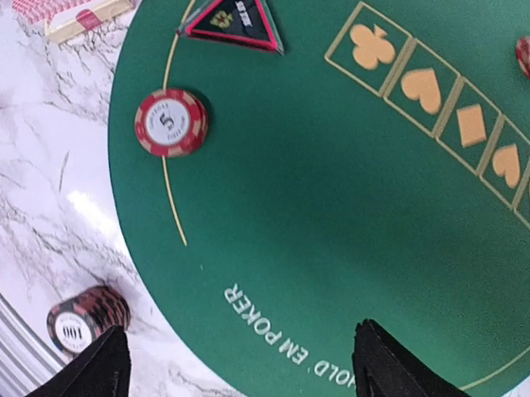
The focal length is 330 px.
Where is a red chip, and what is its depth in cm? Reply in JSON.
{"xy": [169, 122], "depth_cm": 18.3}
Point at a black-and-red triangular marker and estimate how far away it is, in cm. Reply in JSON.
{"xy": [233, 19], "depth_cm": 19.1}
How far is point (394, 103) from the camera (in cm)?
19.0
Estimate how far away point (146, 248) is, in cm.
19.6
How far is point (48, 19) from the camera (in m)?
0.185
